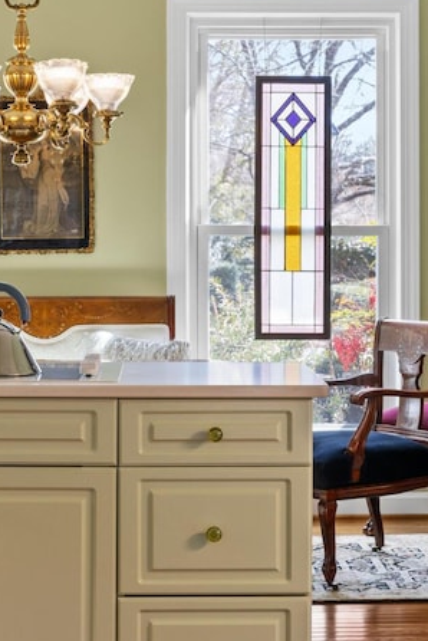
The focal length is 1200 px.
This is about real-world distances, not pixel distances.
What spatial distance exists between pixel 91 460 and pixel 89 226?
2741mm

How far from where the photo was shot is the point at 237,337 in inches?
231

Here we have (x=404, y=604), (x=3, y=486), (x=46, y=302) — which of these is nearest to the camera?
(x=3, y=486)

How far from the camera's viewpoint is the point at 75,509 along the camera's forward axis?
3.06 meters

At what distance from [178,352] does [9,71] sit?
1695 mm

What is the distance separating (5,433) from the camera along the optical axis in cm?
305

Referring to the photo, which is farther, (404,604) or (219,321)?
(219,321)

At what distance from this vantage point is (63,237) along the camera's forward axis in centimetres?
567

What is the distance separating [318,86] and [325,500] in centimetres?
221

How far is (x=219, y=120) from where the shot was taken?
5.82m

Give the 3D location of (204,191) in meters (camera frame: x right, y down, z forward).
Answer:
(-0.05, -0.63, 5.83)

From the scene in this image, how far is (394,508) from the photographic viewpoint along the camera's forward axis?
231 inches

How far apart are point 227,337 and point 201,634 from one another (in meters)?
2.85

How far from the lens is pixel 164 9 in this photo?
5.63 m

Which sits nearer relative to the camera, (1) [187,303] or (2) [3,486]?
(2) [3,486]

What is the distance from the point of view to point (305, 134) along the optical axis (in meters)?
5.81

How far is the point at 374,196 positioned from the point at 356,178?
12cm

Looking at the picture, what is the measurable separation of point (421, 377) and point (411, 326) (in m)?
0.65

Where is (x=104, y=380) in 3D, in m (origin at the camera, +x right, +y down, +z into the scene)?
(-0.29, 0.15, 3.17)

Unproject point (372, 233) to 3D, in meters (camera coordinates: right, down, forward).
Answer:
(0.77, -0.42, 5.85)

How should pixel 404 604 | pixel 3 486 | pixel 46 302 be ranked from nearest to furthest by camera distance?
pixel 3 486 < pixel 404 604 < pixel 46 302

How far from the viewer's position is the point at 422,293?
5807 mm

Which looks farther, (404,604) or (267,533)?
(404,604)
